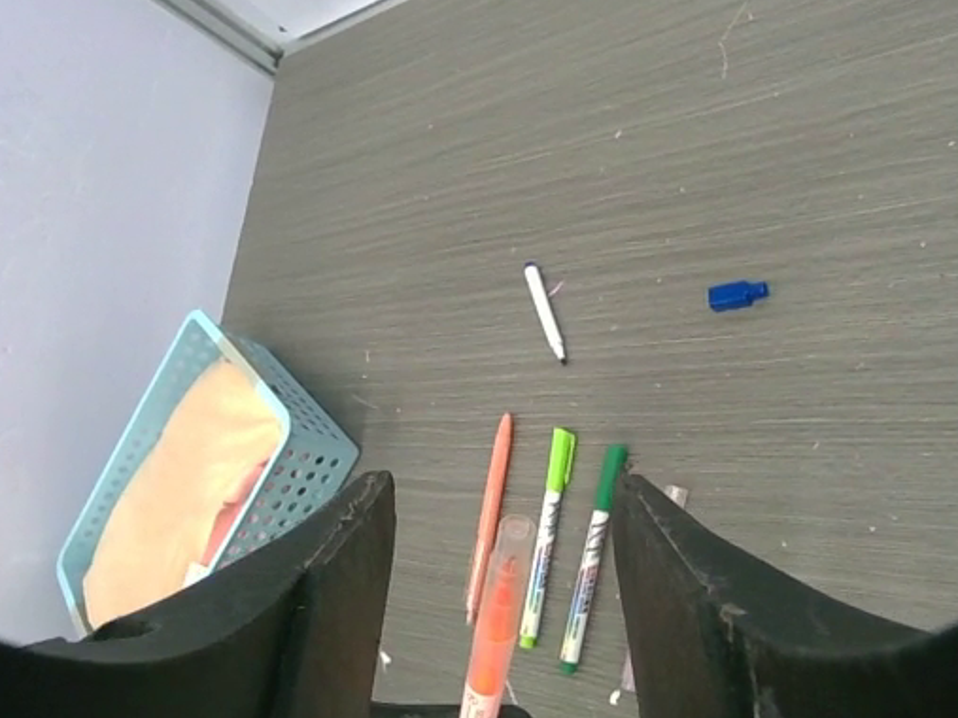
Which way would a fan aimed from the orange pen at <499, 622> at the blue cap at <737, 293> push the air, left or right as seen by the camera?
right
Would light from a torch held at the blue cap at <737, 293> have to travel right or left across the picture to reach the light-green pen at <562, 439>?
left
In standard image coordinates, where y grows downward, which of the orange pen at <499, 622> or the light-green pen at <562, 439> has the smaller y value?
the light-green pen
Were the photo printed and hung upside down on a wall, which of the light-green pen at <562, 439> or the blue cap at <737, 293> would be seen nearer the ceiling?
the light-green pen
